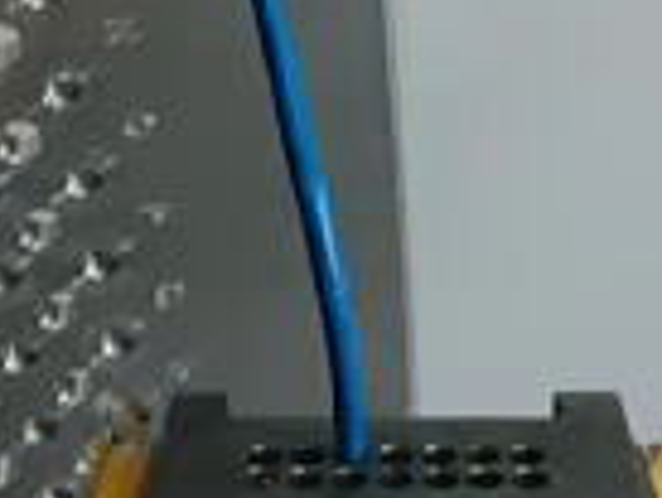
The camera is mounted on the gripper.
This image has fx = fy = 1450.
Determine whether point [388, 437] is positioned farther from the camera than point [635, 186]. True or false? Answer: false
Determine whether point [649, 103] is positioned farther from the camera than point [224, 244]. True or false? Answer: true
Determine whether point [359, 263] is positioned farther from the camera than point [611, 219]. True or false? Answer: false
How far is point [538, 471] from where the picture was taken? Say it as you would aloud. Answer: twelve centimetres
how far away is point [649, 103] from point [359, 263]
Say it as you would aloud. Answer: eighty-two centimetres
